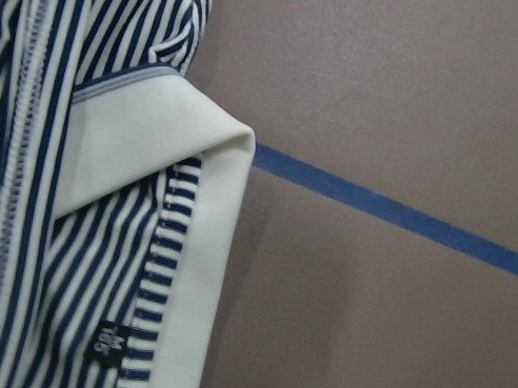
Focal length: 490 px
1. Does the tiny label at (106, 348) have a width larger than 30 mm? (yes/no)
No
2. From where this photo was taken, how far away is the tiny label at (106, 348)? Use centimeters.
17
